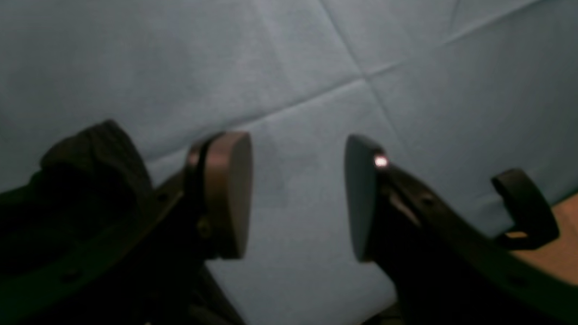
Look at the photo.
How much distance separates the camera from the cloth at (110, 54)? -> Maybe 25.2 cm.
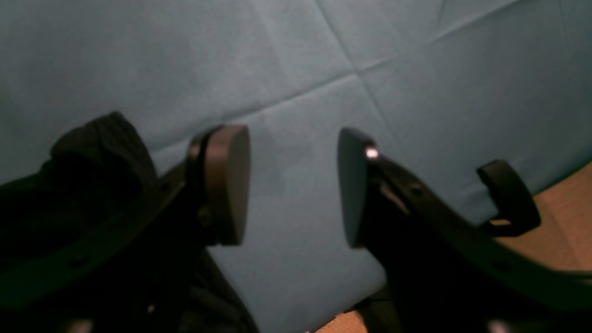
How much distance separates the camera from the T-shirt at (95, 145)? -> Maybe 18.9 cm.
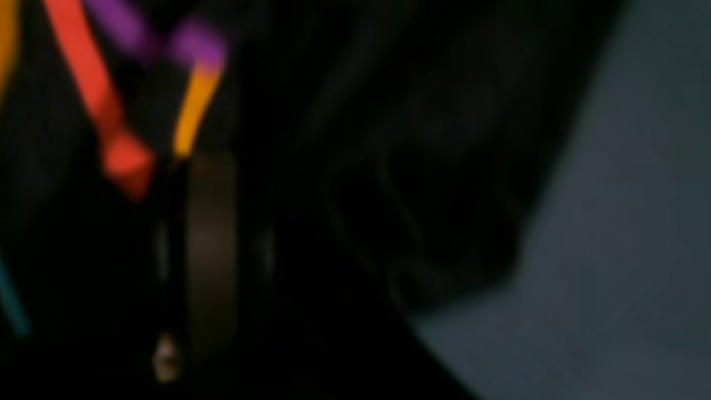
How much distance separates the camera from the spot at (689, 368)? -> Maybe 13.3 cm.
